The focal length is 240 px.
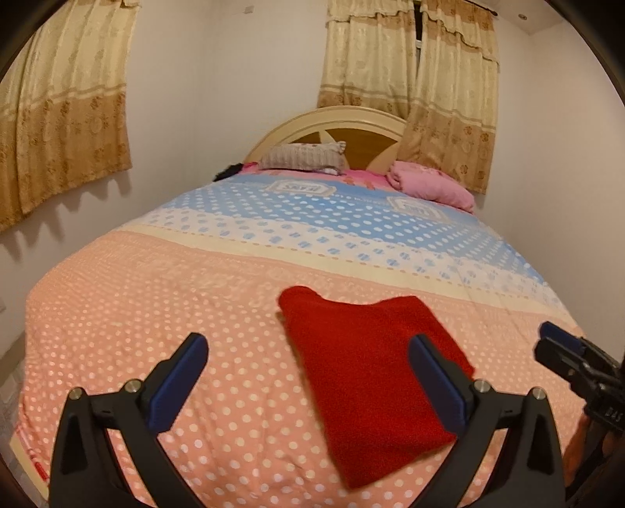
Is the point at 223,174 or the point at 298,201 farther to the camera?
the point at 223,174

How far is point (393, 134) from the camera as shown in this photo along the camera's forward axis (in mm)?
1496

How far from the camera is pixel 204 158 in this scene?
194.8 cm

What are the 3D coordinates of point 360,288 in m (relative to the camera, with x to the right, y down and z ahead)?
(0.105, 0.040, 0.442)

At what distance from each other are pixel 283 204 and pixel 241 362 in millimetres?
663

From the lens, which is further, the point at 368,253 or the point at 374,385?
the point at 368,253

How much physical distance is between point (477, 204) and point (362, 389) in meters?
2.093

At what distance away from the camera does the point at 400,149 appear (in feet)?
4.996

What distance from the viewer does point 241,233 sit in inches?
23.69

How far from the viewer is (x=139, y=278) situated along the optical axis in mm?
391

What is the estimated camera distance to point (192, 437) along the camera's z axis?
0.180 m

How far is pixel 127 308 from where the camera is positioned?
0.319 metres

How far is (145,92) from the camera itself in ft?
3.363

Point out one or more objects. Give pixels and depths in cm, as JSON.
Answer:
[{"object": "striped pillow", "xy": [300, 156], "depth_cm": 150.3}, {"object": "bedspread", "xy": [156, 296], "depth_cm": 35.5}, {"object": "headboard", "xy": [332, 121], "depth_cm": 156.5}, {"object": "folded red garment", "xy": [367, 375], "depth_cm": 22.1}, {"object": "pink pillow", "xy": [429, 183], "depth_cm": 122.6}]

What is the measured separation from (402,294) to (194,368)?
0.421 metres

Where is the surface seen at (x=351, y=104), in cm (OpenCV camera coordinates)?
(35.2, -123.3, 148.0)

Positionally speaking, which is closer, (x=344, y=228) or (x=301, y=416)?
(x=301, y=416)

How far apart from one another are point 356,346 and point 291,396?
0.094 meters
